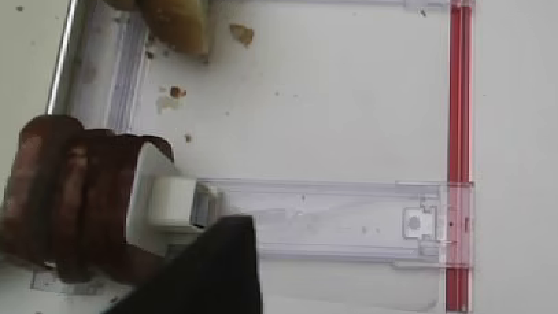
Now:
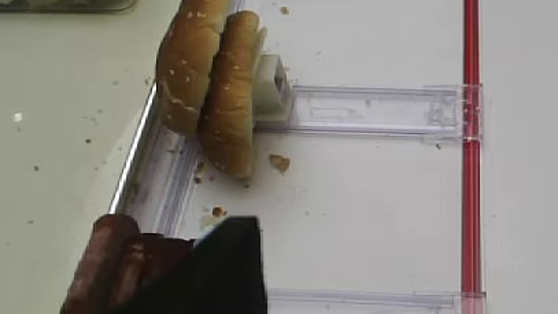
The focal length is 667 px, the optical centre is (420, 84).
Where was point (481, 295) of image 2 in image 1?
[469, 185]
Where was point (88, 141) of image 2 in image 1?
[20, 9]
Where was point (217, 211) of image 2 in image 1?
[175, 91]
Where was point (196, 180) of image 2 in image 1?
[148, 55]
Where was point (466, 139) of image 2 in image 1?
[456, 4]
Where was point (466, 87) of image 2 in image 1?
out of view
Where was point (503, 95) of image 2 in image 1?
out of view
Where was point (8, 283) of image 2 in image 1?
out of view
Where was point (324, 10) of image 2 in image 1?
out of view
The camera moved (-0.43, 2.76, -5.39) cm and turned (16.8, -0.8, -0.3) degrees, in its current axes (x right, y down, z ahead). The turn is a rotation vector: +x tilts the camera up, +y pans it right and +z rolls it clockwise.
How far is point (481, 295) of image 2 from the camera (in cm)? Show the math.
In image 1: (469, 185)
Lens distortion: small
With the camera's turn undone = (469, 185) rotated by (-16.8, 0.8, 0.3) degrees = (482, 401)
Parallax in y = 401 - 295 = 106 px
Pixels from centre = 401 - 84 = 317 px
Depth = (focal length × move down - pixels from centre × move ahead) / parallax = (667 × 2.76 - 317 × (-5.39)) / 106 = (1840.92 - (-1708.63)) / 106 = 3549.55 / 106 = 33.5 cm
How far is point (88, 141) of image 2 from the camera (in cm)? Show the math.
In image 1: (20, 9)
Lens distortion: small
With the camera's turn undone = (20, 9) rotated by (-16.8, 0.8, 0.3) degrees = (29, 204)
Parallax in y = 204 - 141 = 63 px
Pixels from centre = 204 - 84 = 120 px
Depth = (focal length × move down - pixels from centre × move ahead) / parallax = (667 × 2.76 - 120 × (-5.39)) / 63 = (1840.92 - (-646.8)) / 63 = 2487.72 / 63 = 39.5 cm
